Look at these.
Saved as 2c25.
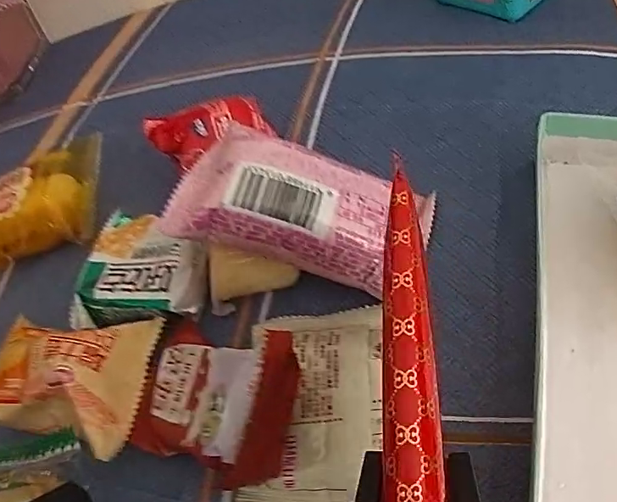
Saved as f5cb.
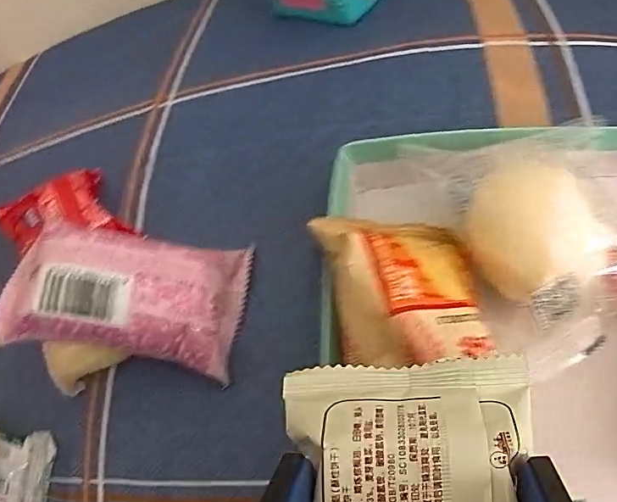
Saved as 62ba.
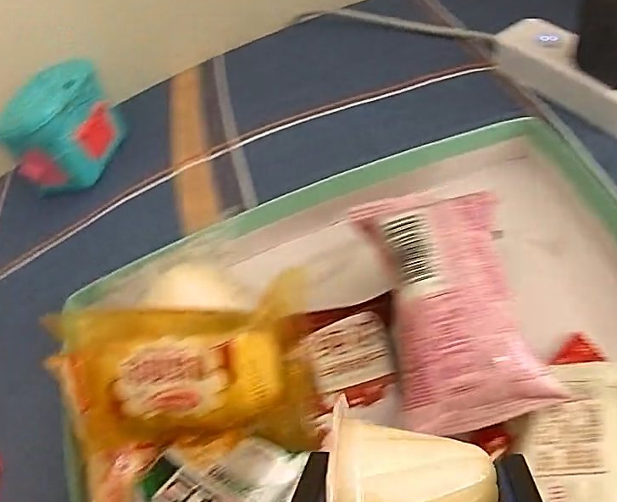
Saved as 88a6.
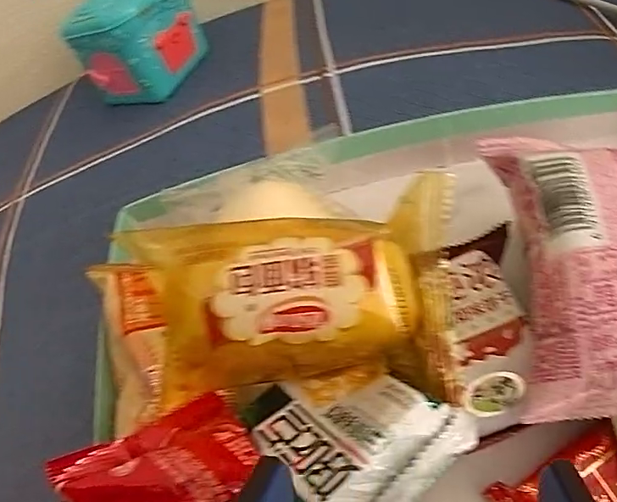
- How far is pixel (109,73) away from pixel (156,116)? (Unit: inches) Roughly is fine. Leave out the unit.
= 2
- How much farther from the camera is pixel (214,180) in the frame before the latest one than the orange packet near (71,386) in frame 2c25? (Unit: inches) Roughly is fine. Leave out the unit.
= 6
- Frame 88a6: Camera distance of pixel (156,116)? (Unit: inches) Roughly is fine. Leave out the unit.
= 14
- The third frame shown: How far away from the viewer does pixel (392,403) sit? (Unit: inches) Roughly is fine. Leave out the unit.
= 8
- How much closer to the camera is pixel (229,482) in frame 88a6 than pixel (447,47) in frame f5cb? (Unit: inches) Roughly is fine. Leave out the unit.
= 6
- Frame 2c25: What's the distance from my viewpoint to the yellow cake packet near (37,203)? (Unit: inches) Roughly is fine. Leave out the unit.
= 11
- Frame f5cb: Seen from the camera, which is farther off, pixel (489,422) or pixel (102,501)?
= pixel (102,501)
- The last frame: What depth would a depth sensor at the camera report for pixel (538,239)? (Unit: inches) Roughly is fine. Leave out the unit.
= 6
